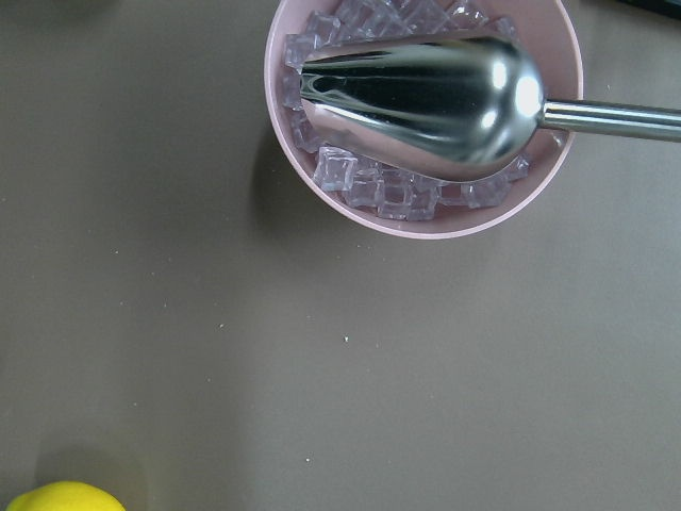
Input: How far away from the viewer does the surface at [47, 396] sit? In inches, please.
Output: 14.6
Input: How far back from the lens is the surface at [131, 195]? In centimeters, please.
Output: 37.9
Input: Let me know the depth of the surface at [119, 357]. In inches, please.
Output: 14.8
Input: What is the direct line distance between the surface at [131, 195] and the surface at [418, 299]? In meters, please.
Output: 0.239
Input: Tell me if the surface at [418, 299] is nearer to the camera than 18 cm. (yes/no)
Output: no
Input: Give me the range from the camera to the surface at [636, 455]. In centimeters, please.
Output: 41.0
